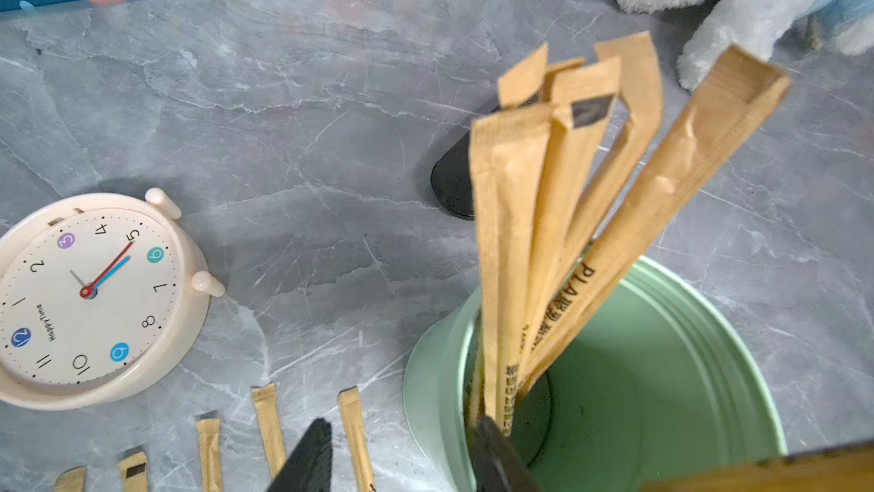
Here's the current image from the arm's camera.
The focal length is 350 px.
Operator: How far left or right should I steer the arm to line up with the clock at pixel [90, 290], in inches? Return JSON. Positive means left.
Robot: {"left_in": 7.9}
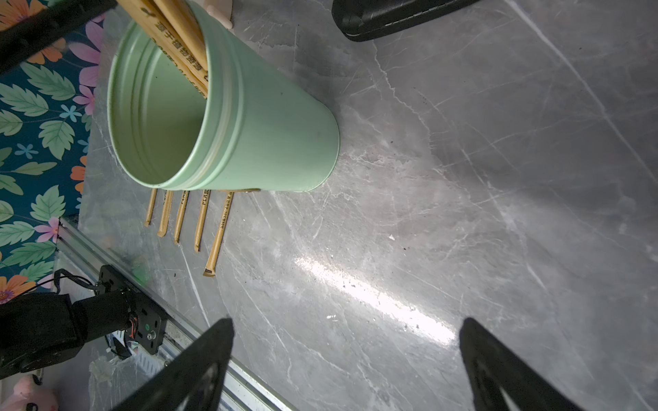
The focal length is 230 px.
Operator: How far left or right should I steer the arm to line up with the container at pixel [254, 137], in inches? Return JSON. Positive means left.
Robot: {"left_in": 2.1}
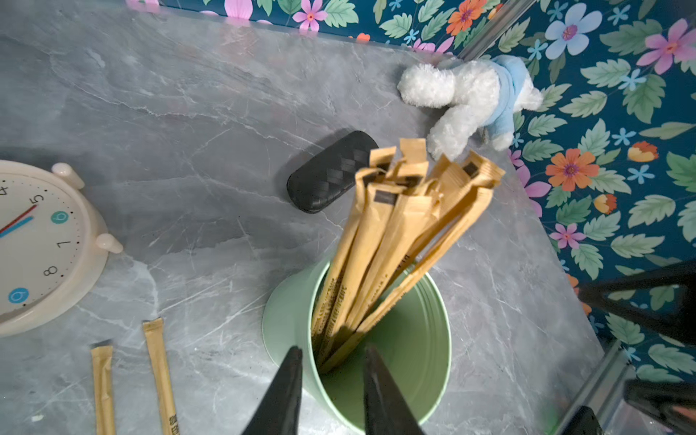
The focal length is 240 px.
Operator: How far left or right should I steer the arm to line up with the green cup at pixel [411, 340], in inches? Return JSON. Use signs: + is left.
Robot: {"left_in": -2.3}
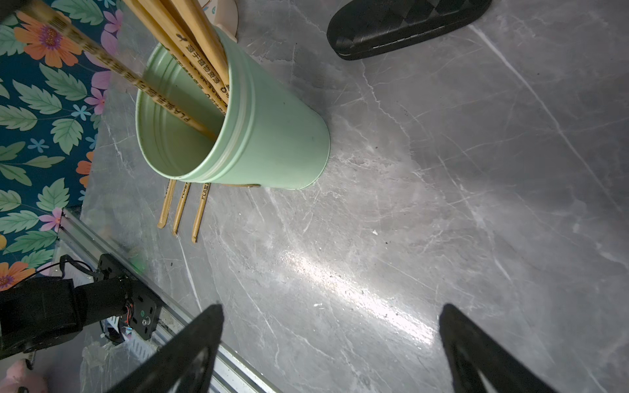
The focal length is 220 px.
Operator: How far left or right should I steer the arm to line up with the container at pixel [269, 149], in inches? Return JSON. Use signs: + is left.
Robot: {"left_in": 1.7}
